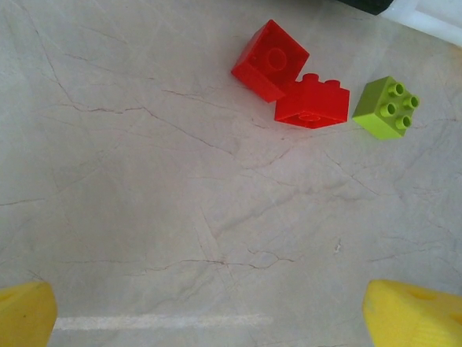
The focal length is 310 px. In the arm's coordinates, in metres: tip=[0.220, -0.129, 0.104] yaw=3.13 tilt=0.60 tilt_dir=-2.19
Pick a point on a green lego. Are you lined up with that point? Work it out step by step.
Green lego: at (386, 108)
Going straight down, the gripper lands at: (150, 246)
Gap right in the picture ≈ 0.149 m
Gap up in the picture ≈ 0.086 m
Picture right, in the arm's axes = (cos(yaw), sin(yaw)) = (cos(3.13), sin(3.13)) = (-1.000, 0.012)
Picture up, in the arm's axes = (-sin(yaw), cos(yaw)) = (-0.012, -1.000)
Move = gap right × picture right + gap up × picture up = 0.149 × (-1.000, 0.012) + 0.086 × (-0.012, -1.000) = (-0.150, -0.084) m
Goal = tip + move = (0.220, -0.129) + (-0.150, -0.084) = (0.070, -0.213) m
Distance to move = √((-0.150)² + (-0.084)²) = 0.172 m
Lined up (within 0.02 m)? 0.172 ≥ 0.02, so no
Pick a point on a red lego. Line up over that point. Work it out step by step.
Red lego: at (269, 65)
Going straight down, the gripper lands at: (150, 246)
Gap right in the picture ≈ 0.062 m
Gap up in the picture ≈ 0.102 m
Picture right, in the arm's axes = (cos(yaw), sin(yaw)) = (cos(3.13), sin(3.13)) = (-1.000, 0.012)
Picture up, in the arm's axes = (-sin(yaw), cos(yaw)) = (-0.012, -1.000)
Move = gap right × picture right + gap up × picture up = 0.062 × (-1.000, 0.012) + 0.102 × (-0.012, -1.000) = (-0.063, -0.101) m
Goal = tip + move = (0.220, -0.129) + (-0.063, -0.101) = (0.157, -0.230) m
Distance to move = √((-0.063)² + (-0.101)²) = 0.119 m
Lined up before the move (within 0.02 m)? 0.119 ≥ 0.02, so no
